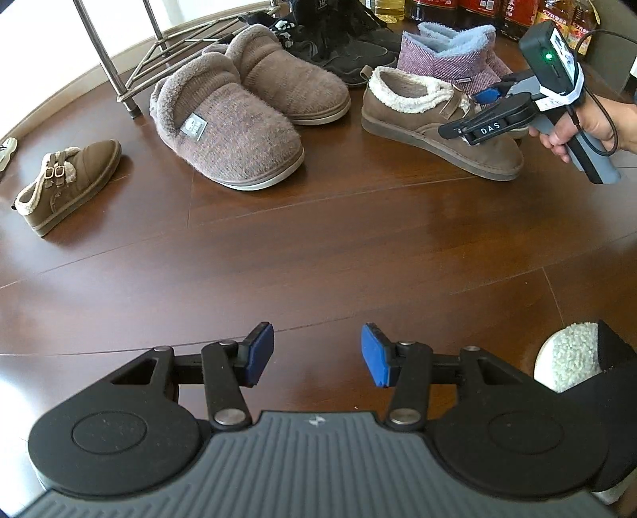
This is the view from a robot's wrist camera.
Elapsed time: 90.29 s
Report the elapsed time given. 90.29 s
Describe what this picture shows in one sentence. Several shoes and fuzzy slippers sit on a dark brown wooden floor beside a metal rack, with a black and grey gripper in the foreground and a hand holding another gripper device at the upper right.
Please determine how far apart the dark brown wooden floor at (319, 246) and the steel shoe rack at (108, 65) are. 52.6cm
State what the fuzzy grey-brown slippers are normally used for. Keeping feet warm indoors
